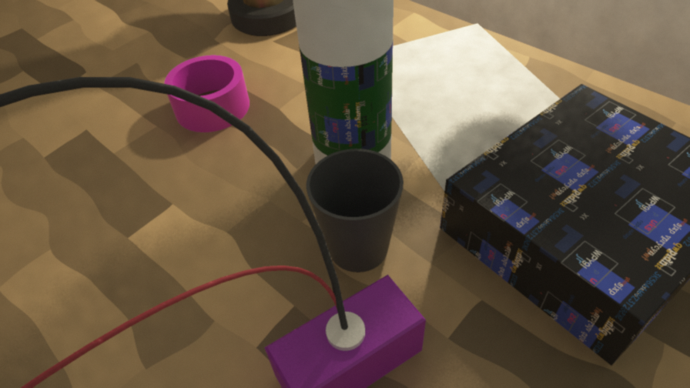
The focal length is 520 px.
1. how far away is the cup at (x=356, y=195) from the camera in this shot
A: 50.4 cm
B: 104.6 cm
A
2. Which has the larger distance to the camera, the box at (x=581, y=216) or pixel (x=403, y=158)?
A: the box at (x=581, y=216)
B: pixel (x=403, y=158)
B
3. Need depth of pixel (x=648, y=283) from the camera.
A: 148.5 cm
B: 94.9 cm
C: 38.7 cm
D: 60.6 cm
C
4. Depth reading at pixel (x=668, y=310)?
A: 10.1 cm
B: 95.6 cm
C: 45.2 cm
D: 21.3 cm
C
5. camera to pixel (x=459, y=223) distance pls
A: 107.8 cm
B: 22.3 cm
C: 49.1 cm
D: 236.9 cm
C
